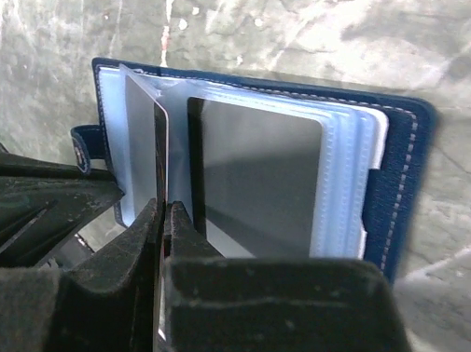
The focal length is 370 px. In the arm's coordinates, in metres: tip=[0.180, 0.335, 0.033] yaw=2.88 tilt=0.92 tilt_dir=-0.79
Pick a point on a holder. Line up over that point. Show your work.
Holder: pixel (404, 174)
Spot straight below the gripper: (195, 193)
Error right in the picture ~ 0.072 m
Error up in the picture ~ 0.036 m
Picture right, in the arm's axes = (cos(yaw), sin(yaw)) = (cos(2.88), sin(2.88)) = (-0.966, 0.259)
Picture up, in the arm's axes = (-sin(yaw), cos(yaw)) = (-0.259, -0.966)
Move = error right * picture right + error up * picture up = 0.072 * (-0.966, 0.259) + 0.036 * (-0.259, -0.966) = (-0.079, -0.016) m
Goal = tip + move = (0.180, 0.335) + (-0.079, -0.016) = (0.101, 0.319) m
Length of the move = sqrt((-0.079)**2 + (-0.016)**2) = 0.081 m
Already lined up (within 0.02 m)? 0.081 >= 0.02, so no
